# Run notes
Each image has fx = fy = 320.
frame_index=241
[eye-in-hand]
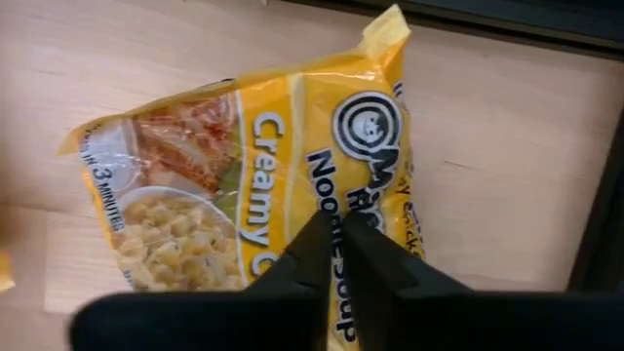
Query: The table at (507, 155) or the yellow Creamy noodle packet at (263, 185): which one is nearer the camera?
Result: yellow Creamy noodle packet
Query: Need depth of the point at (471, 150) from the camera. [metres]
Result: 0.131
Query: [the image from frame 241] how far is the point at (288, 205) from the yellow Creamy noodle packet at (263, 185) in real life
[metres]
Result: 0.011
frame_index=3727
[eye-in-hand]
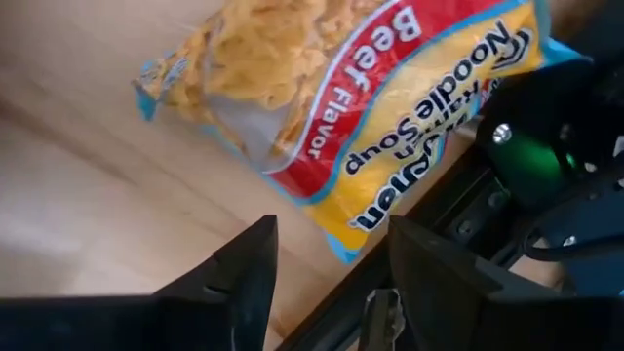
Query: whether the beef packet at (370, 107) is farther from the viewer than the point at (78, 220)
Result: no
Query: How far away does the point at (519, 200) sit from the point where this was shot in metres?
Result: 0.167
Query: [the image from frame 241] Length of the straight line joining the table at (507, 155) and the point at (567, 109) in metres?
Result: 0.030
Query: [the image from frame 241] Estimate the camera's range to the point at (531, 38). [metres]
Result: 0.122
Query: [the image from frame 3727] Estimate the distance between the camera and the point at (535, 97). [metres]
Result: 0.146
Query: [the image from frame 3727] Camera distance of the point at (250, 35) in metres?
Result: 0.097
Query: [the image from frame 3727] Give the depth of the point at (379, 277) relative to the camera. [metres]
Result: 0.173
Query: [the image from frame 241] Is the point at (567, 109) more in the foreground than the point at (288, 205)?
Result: no
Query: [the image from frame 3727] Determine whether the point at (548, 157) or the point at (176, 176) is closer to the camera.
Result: point at (176, 176)
